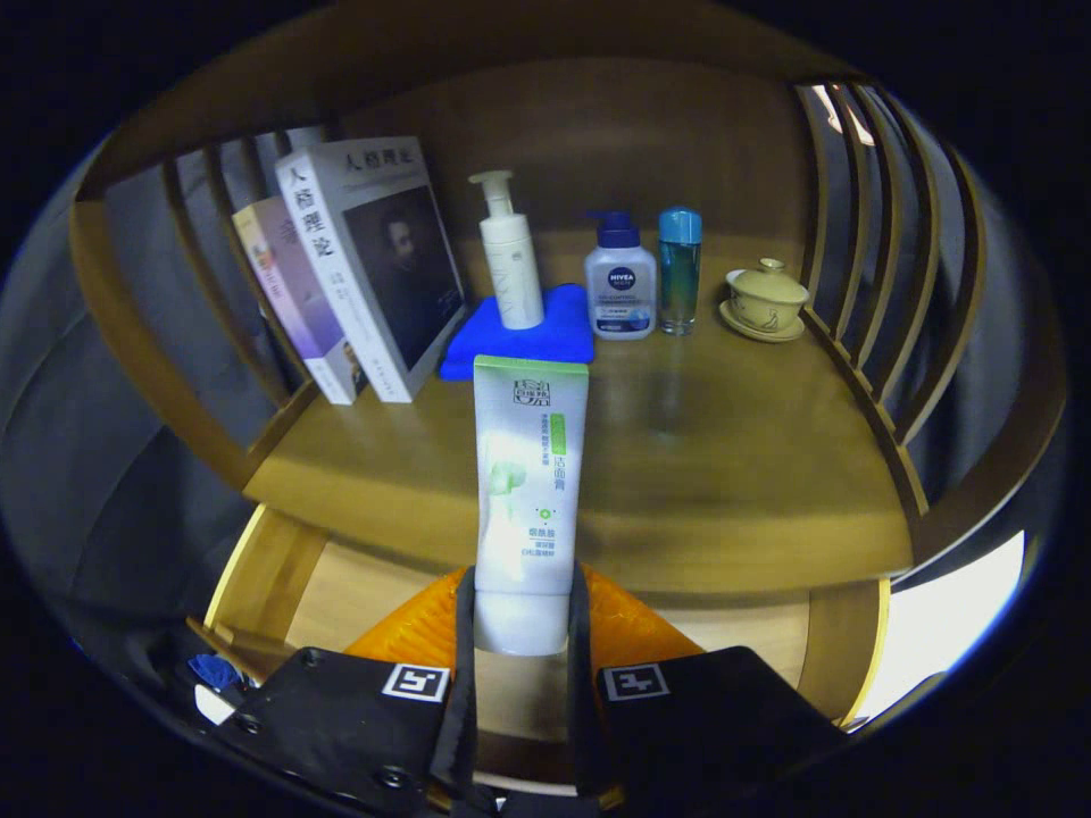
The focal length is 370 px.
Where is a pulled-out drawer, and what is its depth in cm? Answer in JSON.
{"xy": [326, 591], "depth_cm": 30.6}
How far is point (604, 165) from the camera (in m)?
0.272
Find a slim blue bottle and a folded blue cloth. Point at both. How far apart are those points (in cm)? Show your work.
Slim blue bottle: pixel (679, 270), depth ≈ 27.2 cm
Folded blue cloth: pixel (525, 334), depth ≈ 32.6 cm
Difference across the image ≈ 14.1 cm
Depth difference = 32.6 - 27.2 = 5.4 cm
Total distance = √(difference across the image² + depth difference²) = √(14.1² + 5.4²) = 15.1 cm
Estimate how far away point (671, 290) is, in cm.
29.1
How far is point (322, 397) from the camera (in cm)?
34.3
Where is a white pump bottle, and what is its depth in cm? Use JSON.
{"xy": [509, 255], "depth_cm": 29.2}
